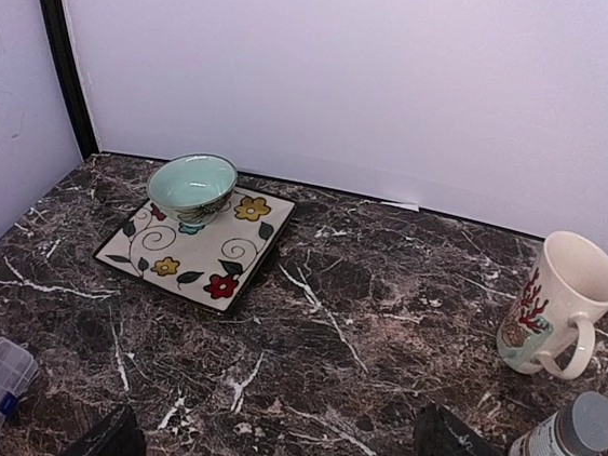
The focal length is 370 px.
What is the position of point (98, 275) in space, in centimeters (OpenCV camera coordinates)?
(-26.3, 5.9, 42.2)

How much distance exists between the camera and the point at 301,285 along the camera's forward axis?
428 millimetres

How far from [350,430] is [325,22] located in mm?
475

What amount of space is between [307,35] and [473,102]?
24.2cm

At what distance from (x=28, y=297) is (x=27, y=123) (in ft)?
1.140

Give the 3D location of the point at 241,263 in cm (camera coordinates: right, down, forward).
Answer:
(-7.4, 4.2, 43.4)

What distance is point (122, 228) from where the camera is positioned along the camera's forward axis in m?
0.463

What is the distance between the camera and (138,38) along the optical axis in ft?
1.684

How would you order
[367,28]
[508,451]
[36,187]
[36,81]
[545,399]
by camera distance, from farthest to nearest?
[36,187] > [36,81] > [367,28] > [545,399] > [508,451]

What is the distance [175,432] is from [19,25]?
0.677 metres

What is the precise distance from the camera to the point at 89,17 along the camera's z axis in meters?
0.502

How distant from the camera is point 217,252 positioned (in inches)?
17.66

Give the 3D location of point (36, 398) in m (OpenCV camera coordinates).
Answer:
(-0.278, 0.177, 0.286)

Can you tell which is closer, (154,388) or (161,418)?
(161,418)

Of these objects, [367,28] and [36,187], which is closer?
[367,28]

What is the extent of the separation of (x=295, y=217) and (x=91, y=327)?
1.002 feet

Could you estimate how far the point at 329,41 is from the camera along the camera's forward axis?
45.5 cm

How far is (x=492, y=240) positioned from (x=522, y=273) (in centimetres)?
7.0

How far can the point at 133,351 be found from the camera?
1.135ft

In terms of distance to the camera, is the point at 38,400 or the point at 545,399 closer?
the point at 38,400

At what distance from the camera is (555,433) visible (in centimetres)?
21.1

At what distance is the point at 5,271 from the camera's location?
412mm

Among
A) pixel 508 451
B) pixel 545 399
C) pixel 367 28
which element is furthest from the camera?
pixel 367 28
